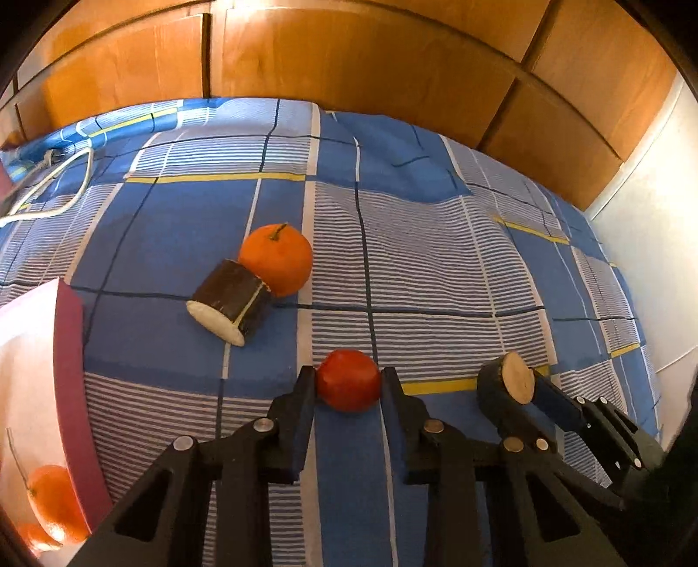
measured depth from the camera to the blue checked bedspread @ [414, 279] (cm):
17
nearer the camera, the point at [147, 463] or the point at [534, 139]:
point at [147, 463]
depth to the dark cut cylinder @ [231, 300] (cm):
11
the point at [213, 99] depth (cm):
23
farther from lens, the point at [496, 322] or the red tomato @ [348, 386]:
point at [496, 322]
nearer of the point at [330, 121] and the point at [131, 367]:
point at [131, 367]
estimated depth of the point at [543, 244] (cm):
24
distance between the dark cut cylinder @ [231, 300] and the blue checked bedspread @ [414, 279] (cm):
11
